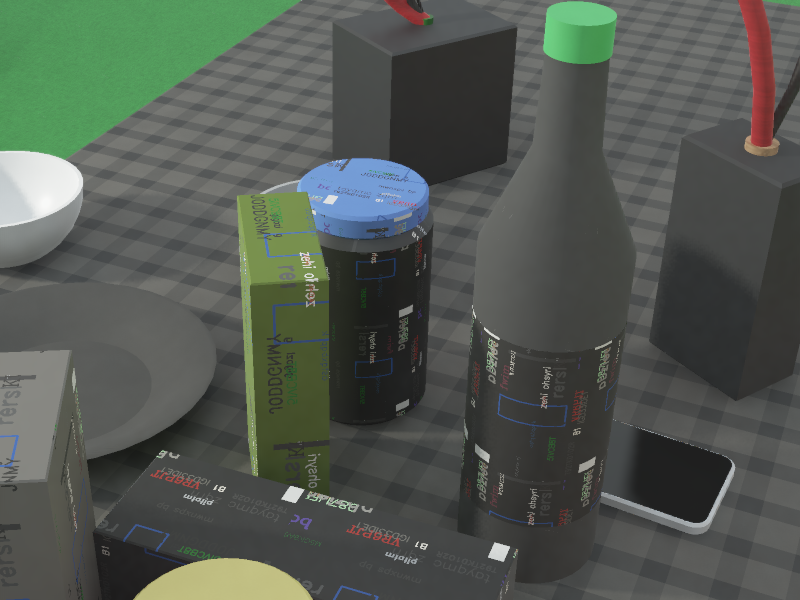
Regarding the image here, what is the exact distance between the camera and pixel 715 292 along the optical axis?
801 millimetres

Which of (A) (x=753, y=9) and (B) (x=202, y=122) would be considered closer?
(A) (x=753, y=9)

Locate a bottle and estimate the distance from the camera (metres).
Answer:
[549,319], 0.586 metres

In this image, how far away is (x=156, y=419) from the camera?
2.498 ft

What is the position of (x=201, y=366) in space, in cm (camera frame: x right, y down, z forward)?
(-12.5, 4.2, 79.9)

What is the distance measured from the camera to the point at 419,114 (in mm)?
1012

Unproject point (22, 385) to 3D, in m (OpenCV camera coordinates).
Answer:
(-0.162, 0.037, 0.544)

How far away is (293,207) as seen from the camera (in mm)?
667

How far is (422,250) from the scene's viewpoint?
2.406ft

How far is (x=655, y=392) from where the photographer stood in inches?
32.40

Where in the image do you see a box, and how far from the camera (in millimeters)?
(285, 339), 622 millimeters

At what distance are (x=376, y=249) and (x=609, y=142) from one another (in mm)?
483

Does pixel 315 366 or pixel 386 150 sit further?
pixel 386 150

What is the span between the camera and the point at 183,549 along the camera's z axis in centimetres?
59.8

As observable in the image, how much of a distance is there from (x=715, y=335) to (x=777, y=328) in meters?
0.038

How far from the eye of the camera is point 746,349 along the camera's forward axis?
0.793m

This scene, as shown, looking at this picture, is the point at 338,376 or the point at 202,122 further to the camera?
the point at 202,122

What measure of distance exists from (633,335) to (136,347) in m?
0.337

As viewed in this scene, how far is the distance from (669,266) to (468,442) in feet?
0.792
